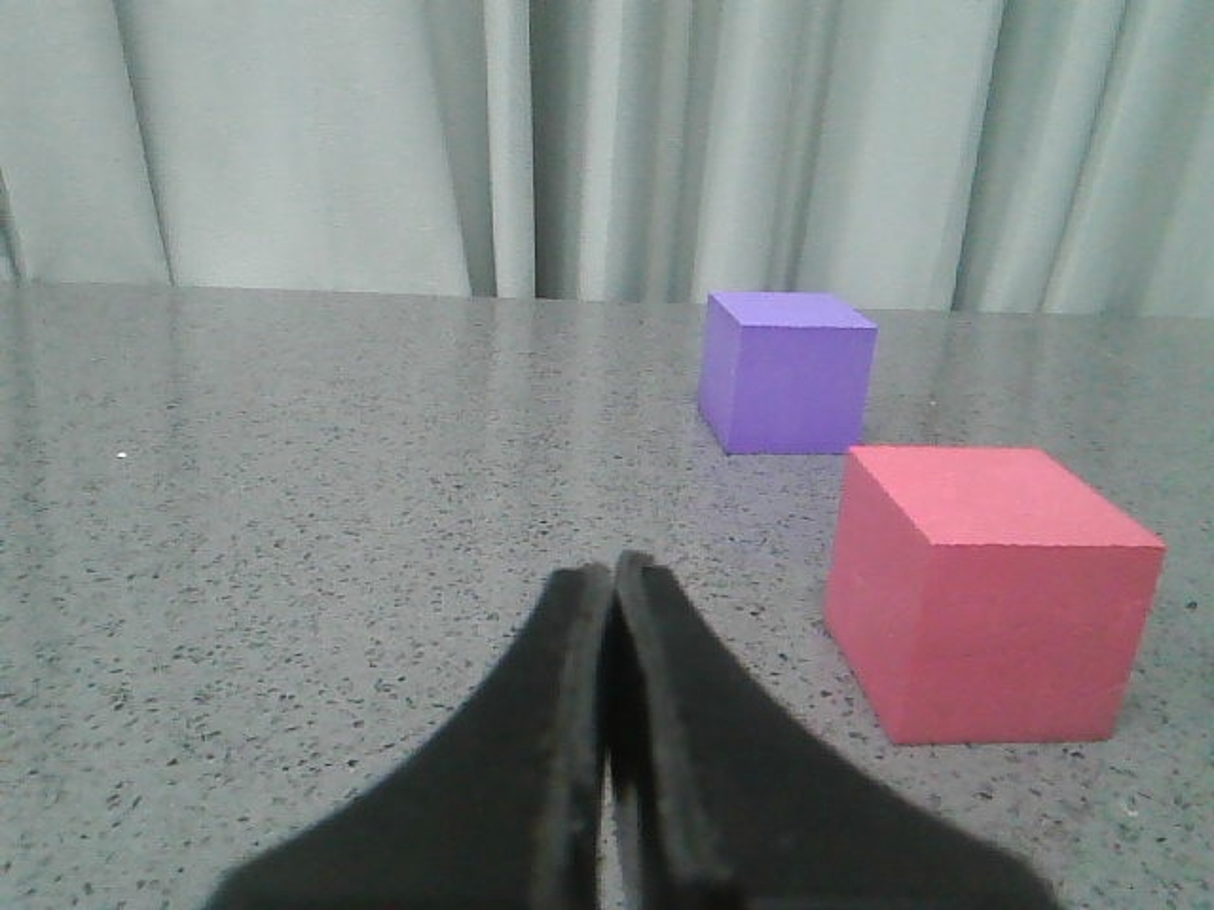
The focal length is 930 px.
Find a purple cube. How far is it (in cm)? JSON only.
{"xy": [786, 364], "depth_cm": 39.9}
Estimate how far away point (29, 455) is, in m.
0.373
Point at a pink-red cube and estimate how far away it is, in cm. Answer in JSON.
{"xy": [993, 586], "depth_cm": 22.6}
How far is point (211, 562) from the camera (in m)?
0.306
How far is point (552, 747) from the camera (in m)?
0.075
